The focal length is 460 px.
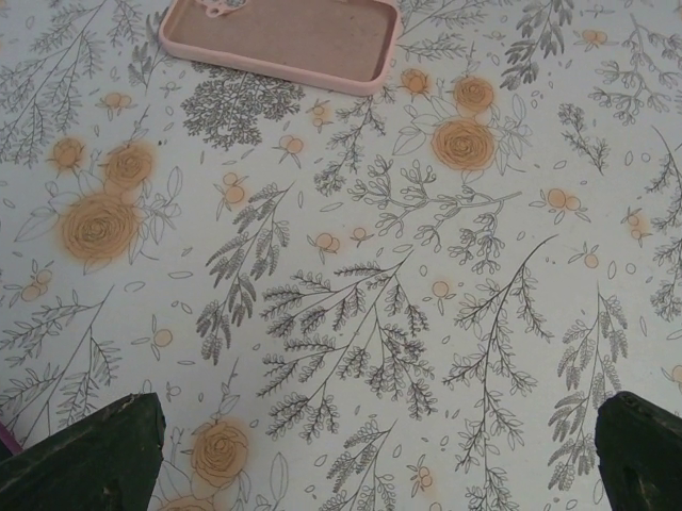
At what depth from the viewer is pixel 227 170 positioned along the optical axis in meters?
0.280

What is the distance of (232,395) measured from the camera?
0.767 ft

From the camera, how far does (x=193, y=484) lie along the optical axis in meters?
0.220

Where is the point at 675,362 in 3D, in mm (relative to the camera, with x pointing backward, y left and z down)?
(-233, -178, 57)

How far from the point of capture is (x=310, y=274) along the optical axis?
255 millimetres

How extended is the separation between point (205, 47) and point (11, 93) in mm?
124

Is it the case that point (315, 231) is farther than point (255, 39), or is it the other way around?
point (255, 39)

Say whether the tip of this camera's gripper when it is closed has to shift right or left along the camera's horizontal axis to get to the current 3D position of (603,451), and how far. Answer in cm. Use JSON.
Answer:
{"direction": "right", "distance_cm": 4.5}

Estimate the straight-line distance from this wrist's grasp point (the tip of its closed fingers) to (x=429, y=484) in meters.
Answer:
0.147

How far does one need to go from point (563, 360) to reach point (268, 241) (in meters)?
0.172

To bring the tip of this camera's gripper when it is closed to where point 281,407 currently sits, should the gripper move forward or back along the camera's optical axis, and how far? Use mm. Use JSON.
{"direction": "forward", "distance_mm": 136}

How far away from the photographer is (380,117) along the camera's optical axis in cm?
29.2

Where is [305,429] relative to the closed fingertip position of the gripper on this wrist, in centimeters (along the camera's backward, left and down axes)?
(-13.2, 2.5, 5.1)

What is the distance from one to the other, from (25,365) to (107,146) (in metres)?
0.132

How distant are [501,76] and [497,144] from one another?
0.055 meters

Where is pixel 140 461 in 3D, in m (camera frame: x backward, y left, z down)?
(-0.090, 0.038, 0.039)

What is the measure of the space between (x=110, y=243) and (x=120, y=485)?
0.207m

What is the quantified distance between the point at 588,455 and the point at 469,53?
0.840 ft

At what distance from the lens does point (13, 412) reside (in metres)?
0.234

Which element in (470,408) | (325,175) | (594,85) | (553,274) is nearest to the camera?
(470,408)

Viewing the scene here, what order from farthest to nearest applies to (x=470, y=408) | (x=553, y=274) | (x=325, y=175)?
(x=325, y=175) > (x=553, y=274) > (x=470, y=408)

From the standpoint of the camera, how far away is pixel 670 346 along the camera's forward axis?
23.6cm

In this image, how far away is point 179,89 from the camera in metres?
0.302

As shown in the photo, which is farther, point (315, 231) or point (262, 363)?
point (315, 231)

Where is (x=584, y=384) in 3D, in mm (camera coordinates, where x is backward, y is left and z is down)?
(-230, -126, 67)

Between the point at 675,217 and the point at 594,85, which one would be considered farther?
the point at 594,85

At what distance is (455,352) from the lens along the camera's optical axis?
0.781ft
